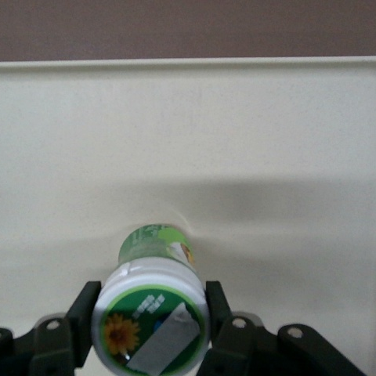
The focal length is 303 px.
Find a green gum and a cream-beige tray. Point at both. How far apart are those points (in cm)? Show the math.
Green gum: pixel (151, 313), depth ≈ 12.6 cm
Cream-beige tray: pixel (154, 141), depth ≈ 20.3 cm
Gap across the image ≈ 8.4 cm
Depth gap = 20.3 - 12.6 = 7.7 cm
Total distance = sqrt(gap across the image^2 + depth gap^2) = sqrt(8.4^2 + 7.7^2) = 11.4 cm
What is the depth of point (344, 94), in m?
0.20
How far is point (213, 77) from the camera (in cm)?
19.7
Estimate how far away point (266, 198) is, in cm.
21.0
